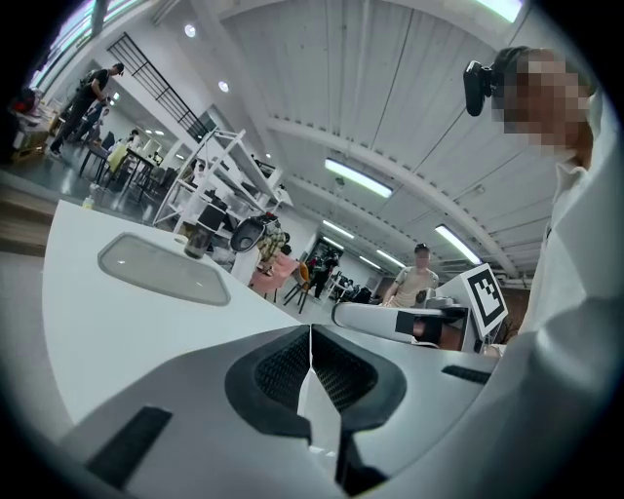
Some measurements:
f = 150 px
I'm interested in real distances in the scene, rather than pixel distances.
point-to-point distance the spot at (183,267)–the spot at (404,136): 7.9 ft
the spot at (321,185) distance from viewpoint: 12.5 ft
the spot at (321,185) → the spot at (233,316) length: 13.2 ft
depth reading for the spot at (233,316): 1.2 ft
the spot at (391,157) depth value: 6.0 ft
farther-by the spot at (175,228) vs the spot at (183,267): 3.4 ft
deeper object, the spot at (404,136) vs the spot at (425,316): the spot at (404,136)
